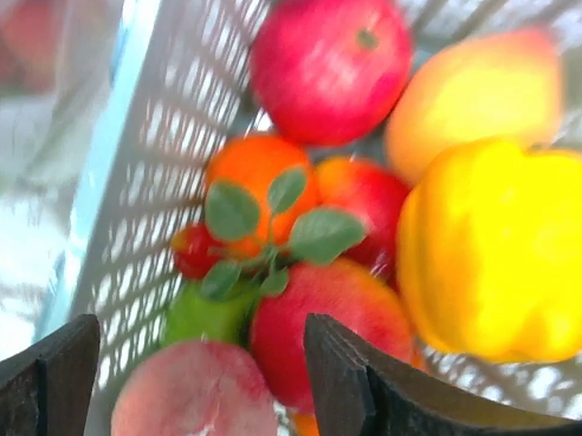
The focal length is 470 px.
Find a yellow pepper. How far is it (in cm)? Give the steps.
Pixel: (497, 264)
Opposite edges: (498, 138), (498, 362)
Size in pixels = 362 - 138 = 224 px
Actual size ~ 8.2 cm
Depth = focal length * actual size / size in pixels = 470 * 8.2 / 224 = 17.2 cm
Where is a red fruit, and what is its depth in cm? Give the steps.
Pixel: (331, 50)
Opposite edges: (251, 64), (409, 64)
Size in pixels = 409 - 251 = 158 px
Actual size ~ 7.4 cm
Depth = focal length * actual size / size in pixels = 470 * 7.4 / 158 = 22.0 cm
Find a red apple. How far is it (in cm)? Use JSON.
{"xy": [355, 186], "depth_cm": 23.4}
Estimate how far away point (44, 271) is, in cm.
33.5
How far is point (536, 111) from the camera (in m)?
0.198
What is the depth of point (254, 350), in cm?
20.8
